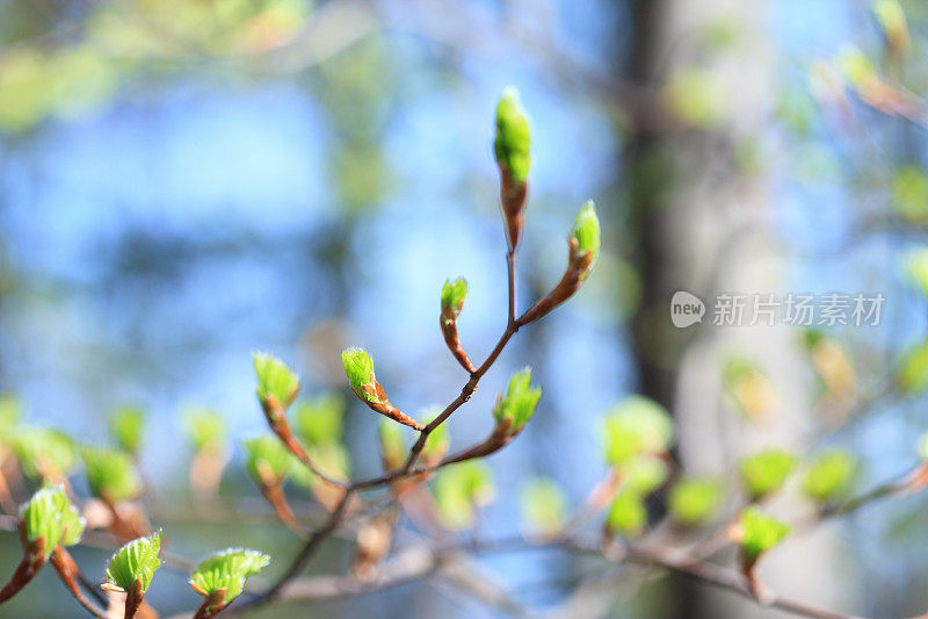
<question>Distance of the small green sprout at (513,136) from the lens?
1: 363 millimetres 2: 159 millimetres 3: 240 millimetres</question>
<answer>2</answer>
<question>Distance of the spot at (510,181) from the lens?
1: 36 millimetres 2: 76 millimetres 3: 160 millimetres 4: 339 millimetres</question>
<answer>3</answer>
<question>Distance of the spot at (509,160) from the lens?
1: 291 millimetres 2: 160 millimetres 3: 88 millimetres</question>
<answer>2</answer>
<question>Give me the direct distance from the small green sprout at (513,136) to the spot at (509,160). Roughly is fine.</question>
<answer>4 millimetres</answer>
